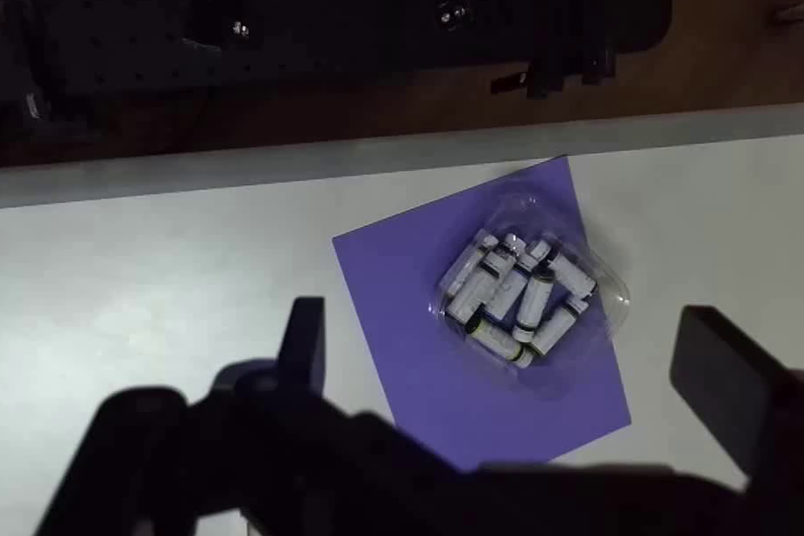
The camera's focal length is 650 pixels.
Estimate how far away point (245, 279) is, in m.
0.631
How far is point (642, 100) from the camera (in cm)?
165.6
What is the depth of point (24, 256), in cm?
58.6
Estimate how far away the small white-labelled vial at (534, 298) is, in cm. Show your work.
Real size ≈ 8.1 cm
Edge pixels: (518, 341), (546, 268)
Apparent size = √((546 - 518)² + (341 - 268)²) = 78 px
Distance from the camera = focal length · real size / apparent size = 650 · 8.1 / 78 = 67.5 cm
